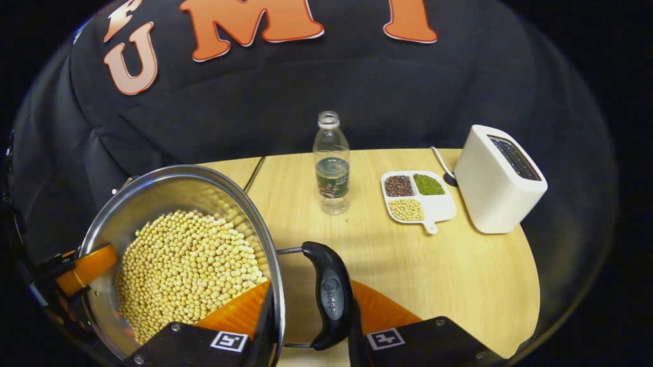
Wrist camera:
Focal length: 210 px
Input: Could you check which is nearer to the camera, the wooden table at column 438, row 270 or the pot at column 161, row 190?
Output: The pot.
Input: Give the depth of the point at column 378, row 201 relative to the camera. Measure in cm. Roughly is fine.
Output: 41 centimeters.
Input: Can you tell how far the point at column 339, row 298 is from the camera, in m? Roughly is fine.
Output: 0.10 meters.
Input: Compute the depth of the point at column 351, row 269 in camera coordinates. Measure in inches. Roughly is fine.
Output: 12 inches.
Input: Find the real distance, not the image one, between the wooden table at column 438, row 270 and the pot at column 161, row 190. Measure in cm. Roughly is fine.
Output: 42 centimeters.
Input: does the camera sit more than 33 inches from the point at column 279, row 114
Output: No.
